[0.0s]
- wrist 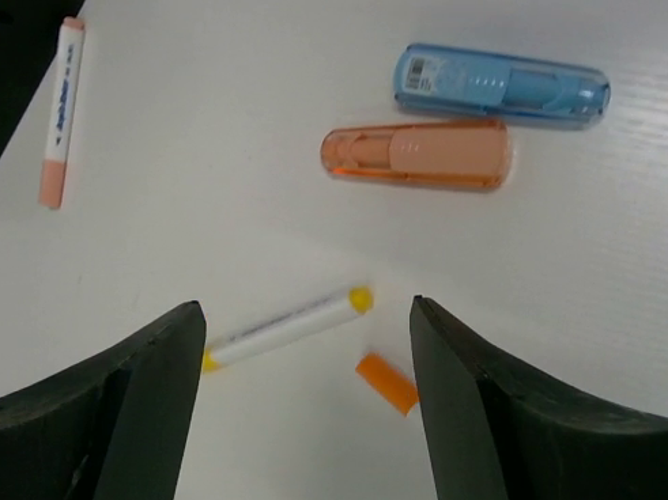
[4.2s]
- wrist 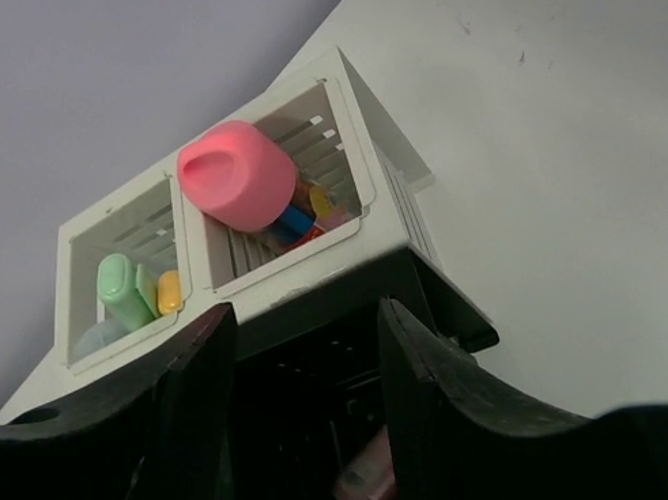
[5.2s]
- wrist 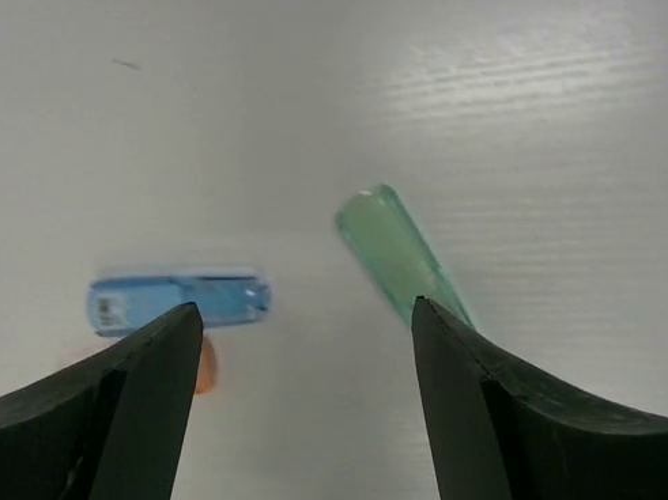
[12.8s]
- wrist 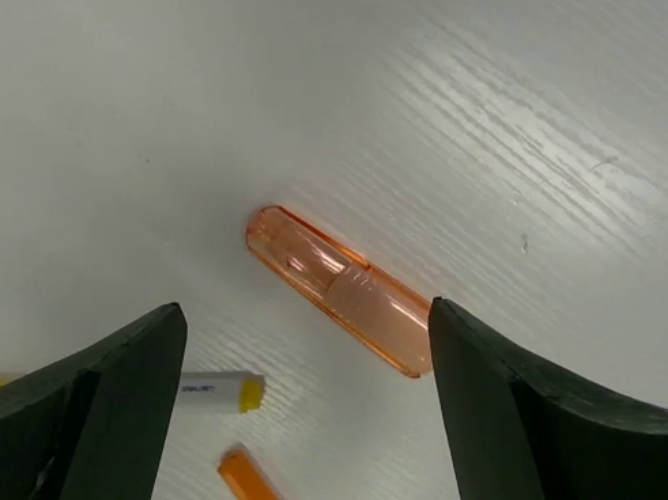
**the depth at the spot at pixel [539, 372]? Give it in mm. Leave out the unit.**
92

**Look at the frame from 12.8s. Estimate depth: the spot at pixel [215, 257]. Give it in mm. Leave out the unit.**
205

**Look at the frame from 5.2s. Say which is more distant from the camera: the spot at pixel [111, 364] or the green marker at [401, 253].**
green marker at [401, 253]

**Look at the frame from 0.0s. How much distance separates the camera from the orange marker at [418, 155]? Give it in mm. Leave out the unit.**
227

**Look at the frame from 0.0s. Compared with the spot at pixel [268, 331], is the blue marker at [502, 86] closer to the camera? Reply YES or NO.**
YES

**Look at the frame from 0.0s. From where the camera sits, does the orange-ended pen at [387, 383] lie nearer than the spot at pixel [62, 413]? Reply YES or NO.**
NO

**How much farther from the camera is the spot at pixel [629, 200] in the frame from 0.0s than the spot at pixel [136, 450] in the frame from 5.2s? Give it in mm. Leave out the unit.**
104

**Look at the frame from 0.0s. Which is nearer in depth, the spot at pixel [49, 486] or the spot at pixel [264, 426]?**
spot at pixel [49, 486]

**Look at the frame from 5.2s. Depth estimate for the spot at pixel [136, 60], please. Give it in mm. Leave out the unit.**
246

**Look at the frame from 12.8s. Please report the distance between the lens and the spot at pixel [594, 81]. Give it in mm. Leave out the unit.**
194

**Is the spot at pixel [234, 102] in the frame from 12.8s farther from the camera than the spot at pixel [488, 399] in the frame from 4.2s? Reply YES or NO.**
YES

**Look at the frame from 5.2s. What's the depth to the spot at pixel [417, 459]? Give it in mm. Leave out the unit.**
238

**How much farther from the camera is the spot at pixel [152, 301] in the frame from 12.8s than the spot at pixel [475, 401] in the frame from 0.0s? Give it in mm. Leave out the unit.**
121

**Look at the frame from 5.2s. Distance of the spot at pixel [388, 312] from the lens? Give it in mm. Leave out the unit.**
235

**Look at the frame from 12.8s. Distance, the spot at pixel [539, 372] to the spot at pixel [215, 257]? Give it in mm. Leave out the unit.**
140

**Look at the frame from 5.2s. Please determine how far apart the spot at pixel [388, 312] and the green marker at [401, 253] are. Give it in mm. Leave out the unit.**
28

